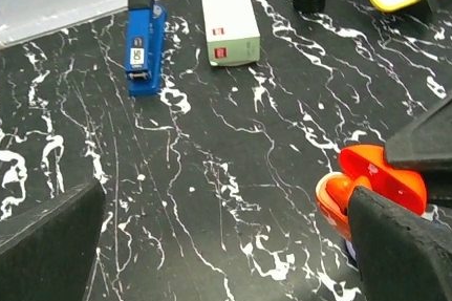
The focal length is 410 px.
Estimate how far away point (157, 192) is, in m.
0.36
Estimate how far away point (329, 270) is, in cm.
31.3
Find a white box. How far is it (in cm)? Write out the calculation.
Location: (232, 33)
Edge pixels: (204, 26), (255, 20)
Size in the image = sqrt((255 - 204)^2 + (26 - 20)^2) = 51 px
Physical size ≈ 5.5 cm
Depth = focal length * physical size / size in the image = 410 * 5.5 / 51 = 44.2 cm
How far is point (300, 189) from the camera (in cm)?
35.6
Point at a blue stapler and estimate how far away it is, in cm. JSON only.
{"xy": [144, 57], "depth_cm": 41.7}
